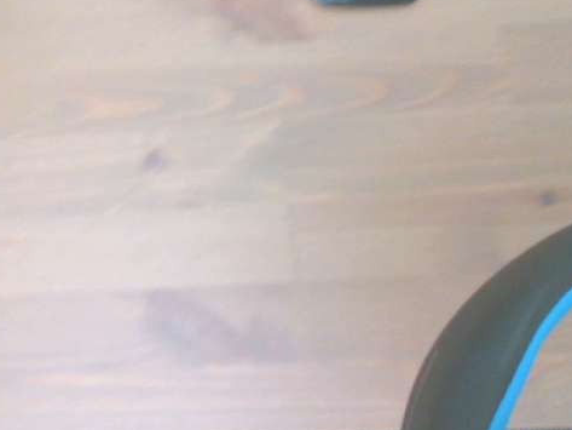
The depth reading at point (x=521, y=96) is 39.7 cm.
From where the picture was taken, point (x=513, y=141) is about 39.7 cm away.
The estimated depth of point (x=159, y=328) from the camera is 39.8 cm.
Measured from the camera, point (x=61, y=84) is 39.9 cm away.
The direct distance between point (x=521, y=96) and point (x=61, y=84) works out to 25.0 cm.
